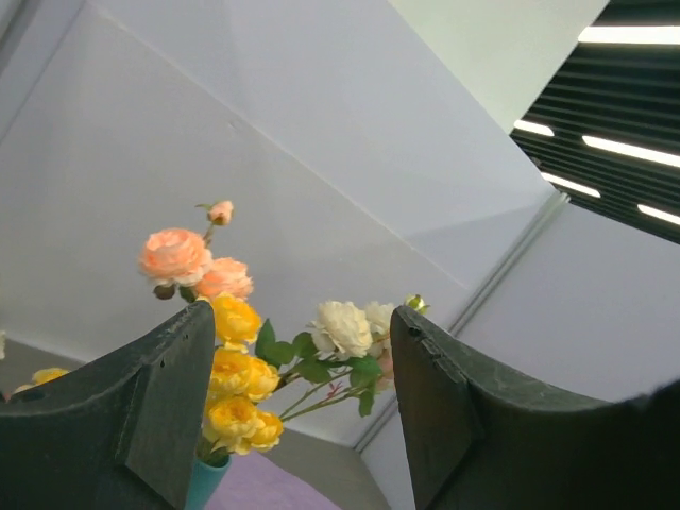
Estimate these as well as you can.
Depth to the point at (84, 194), please. Roughly is fine.
The depth of the point at (84, 194) is 31 inches.

Compare the point at (667, 301) with the vase at (207, 482): which one is closer to the camera?
When the point at (667, 301) and the vase at (207, 482) are compared by distance to the camera, the closer is the vase at (207, 482).

Determine whether the point at (360, 24) is positioned at a distance of less than 50 inches from the camera. Yes or no?
Yes

Tell me the distance from the viewpoint to the point at (414, 37). Roughly is fine.
The distance between the lens and the point at (414, 37) is 37 inches.

Give me the depth of the point at (403, 464). Roughly is fine.
Along the camera's viewing axis, the point at (403, 464) is 49 inches out.

Any idea how far the point at (403, 464) is from the vase at (207, 482)? Roughly is fine.
The point at (403, 464) and the vase at (207, 482) are 33 inches apart.

In three-dimensional space, how far apart are the point at (84, 194) and the point at (640, 359)? Roughly is fine.
The 3D distance between the point at (84, 194) and the point at (640, 359) comes to 45 inches.

